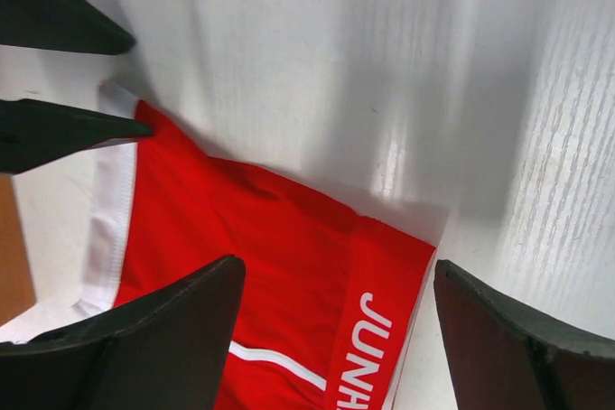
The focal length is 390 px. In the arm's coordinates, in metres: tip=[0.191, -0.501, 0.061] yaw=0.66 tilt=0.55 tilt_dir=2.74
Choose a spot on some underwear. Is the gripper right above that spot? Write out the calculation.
Underwear: pixel (267, 226)
Spot straight below the gripper: (359, 233)
Offset right in the picture ≈ -0.050 m
Offset up in the picture ≈ -0.006 m
Picture right, in the arm's axes = (cos(yaw), sin(yaw)) = (cos(0.66), sin(0.66)) = (0.790, 0.613)
Picture up, in the arm's axes = (-sin(yaw), cos(yaw)) = (-0.613, 0.790)
Move = offset right · picture right + offset up · picture up = -0.050 · (0.790, 0.613) + (-0.006) · (-0.613, 0.790) = (-0.036, -0.035) m
Goal = tip + move = (0.191, -0.501) + (-0.036, -0.035) = (0.155, -0.536) m
Length of the move = √((-0.036)² + (-0.035)²) = 0.050 m
Lined up (within 0.02 m)? 0.050 ≥ 0.02, so no
